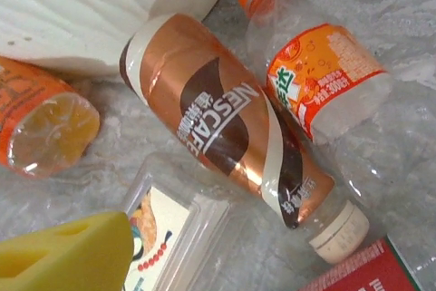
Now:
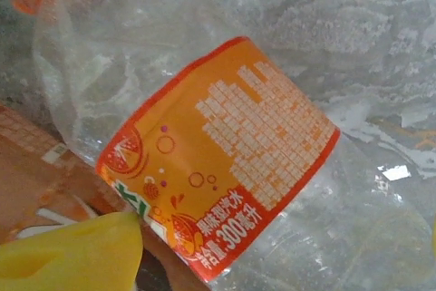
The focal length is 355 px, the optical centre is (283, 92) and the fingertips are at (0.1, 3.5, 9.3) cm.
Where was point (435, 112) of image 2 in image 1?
out of view
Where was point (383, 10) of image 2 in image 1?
out of view
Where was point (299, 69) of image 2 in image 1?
[391, 45]
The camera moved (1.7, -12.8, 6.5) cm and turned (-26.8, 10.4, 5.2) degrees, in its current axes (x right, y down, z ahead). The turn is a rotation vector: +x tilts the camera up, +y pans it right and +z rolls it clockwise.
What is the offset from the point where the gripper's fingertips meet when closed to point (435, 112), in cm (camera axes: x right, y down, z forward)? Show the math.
Match in image 1: out of view, so can't triangulate
Depth by eye ≈ 13.5 cm
Right of the camera = (x − centre x) × depth / focal length = (435 − 283) × 13.5 / 355 = 5.8 cm
Down from the camera = (y − centre y) × depth / focal length = (112 − 92) × 13.5 / 355 = 0.8 cm
Offset = (right, down, depth) − fingertips = (5.8, 0.8, 13.5) − (0.1, 3.5, 9.3) = (5.7, -2.7, 4.2) cm
Between the fingers? no
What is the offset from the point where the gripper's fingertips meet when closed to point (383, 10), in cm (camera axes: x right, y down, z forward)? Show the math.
Match in image 1: out of view, so can't triangulate
Depth by eye ≈ 12.6 cm
Right of the camera = (x − centre x) × depth / focal length = (383 − 283) × 12.6 / 355 = 3.5 cm
Down from the camera = (y − centre y) × depth / focal length = (10 − 92) × 12.6 / 355 = -2.9 cm
Offset = (right, down, depth) − fingertips = (3.5, -2.9, 12.6) − (0.1, 3.5, 9.3) = (3.4, -6.4, 3.3) cm
Between the fingers? no
